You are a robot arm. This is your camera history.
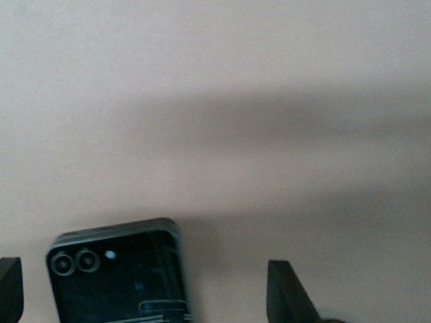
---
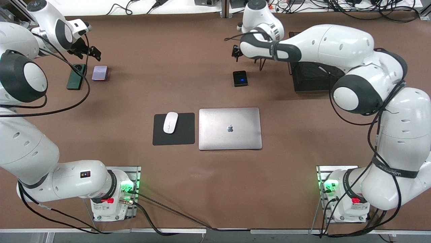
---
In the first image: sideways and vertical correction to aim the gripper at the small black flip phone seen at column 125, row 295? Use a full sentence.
For a straight-on approach to the small black flip phone seen at column 125, row 295, shift the end effector 15 mm to the left and 38 mm down.
